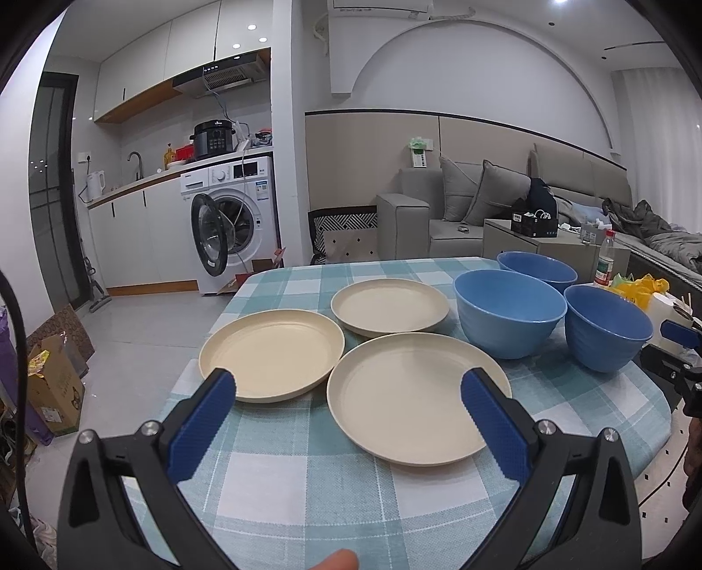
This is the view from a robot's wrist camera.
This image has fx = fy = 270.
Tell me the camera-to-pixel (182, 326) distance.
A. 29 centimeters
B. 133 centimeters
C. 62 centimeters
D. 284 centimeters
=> B.
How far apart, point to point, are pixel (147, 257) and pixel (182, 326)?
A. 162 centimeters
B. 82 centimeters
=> B.
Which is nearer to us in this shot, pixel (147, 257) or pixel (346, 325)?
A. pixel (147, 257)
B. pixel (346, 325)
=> B.
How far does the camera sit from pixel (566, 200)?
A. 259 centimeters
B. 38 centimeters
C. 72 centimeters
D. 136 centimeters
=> D.
